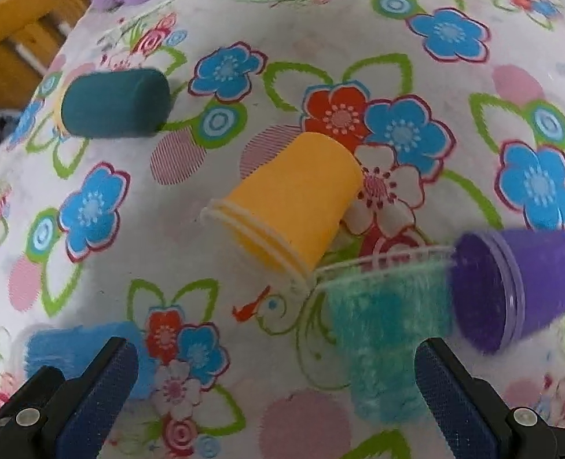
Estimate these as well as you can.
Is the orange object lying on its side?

Yes, it is on its side

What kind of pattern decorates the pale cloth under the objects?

It has a colourful pattern of flowers, leaves and dots.

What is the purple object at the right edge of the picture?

A purple cup

What's the camera's distance to the purple cup at pixel (521, 287), in cm? A rough figure will do. Say it as you would aloud.

Thirteen centimetres

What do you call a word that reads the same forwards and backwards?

A palindrome

Camera distance of the teal-green cup at pixel (382, 345), in cm? A rough figure will do. Say it as you would aloud.

Fifteen centimetres

